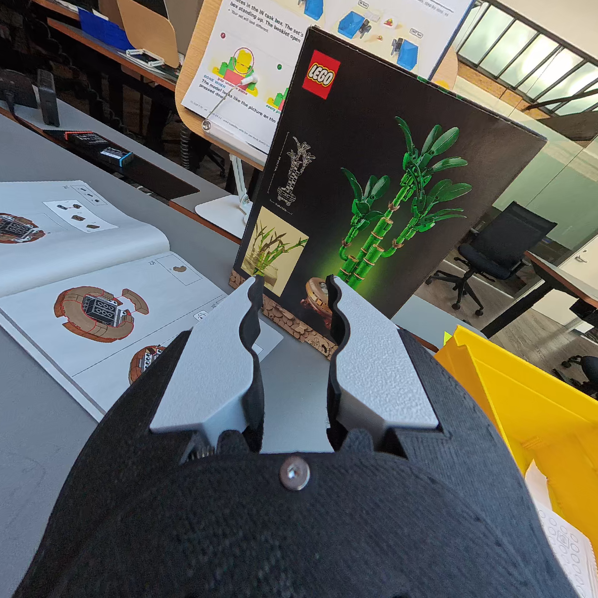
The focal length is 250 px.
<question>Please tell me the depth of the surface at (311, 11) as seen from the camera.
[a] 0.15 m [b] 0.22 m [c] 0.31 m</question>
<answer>[c] 0.31 m</answer>
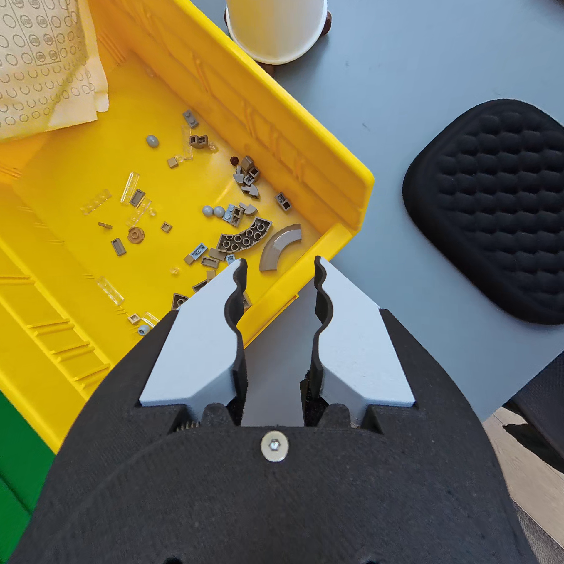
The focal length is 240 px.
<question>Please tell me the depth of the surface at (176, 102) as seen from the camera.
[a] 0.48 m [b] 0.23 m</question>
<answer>[b] 0.23 m</answer>
